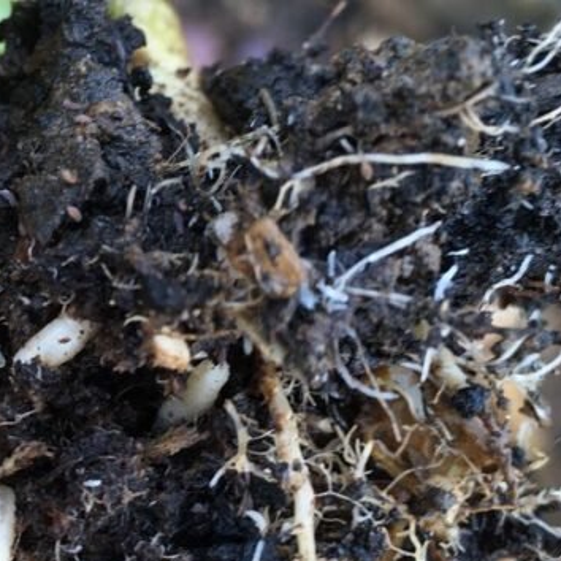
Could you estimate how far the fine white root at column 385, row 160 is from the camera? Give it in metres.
It's 0.116 m away.

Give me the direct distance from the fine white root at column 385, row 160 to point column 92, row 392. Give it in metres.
approx 0.029 m

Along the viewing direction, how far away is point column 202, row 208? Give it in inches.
Looks like 4.8 in.

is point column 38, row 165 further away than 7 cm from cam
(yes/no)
Yes

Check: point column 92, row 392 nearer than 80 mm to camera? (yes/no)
No

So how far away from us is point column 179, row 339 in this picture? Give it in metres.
Point column 179, row 339 sits about 0.118 m away.

